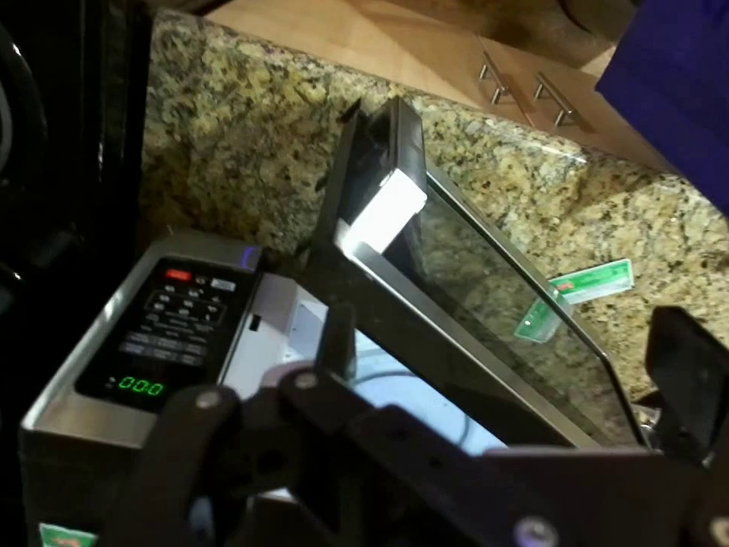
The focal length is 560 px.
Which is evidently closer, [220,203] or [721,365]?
[721,365]

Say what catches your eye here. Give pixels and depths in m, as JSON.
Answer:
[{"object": "green-and-white packet", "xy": [599, 282], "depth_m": 0.618}]

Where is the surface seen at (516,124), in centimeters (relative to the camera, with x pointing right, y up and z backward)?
(15.0, 14.7, -54.0)

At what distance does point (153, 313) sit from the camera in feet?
1.532

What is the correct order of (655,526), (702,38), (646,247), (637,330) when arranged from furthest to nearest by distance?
(637,330), (646,247), (702,38), (655,526)

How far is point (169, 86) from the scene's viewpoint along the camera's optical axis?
0.525 metres

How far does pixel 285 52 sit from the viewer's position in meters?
0.509

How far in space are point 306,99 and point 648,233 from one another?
384 mm

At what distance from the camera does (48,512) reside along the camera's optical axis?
1.317 ft

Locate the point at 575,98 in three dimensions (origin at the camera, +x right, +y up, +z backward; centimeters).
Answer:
(34.7, 28.8, -89.6)

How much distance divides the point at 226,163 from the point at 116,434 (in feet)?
0.949

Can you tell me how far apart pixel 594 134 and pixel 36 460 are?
692mm

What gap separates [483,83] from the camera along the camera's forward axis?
784mm

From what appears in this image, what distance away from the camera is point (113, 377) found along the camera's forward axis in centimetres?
40.7

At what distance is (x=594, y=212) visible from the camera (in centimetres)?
57.2

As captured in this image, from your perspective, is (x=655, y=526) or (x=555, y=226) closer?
(x=655, y=526)

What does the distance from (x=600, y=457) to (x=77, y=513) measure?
1.347 ft

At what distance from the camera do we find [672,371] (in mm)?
143
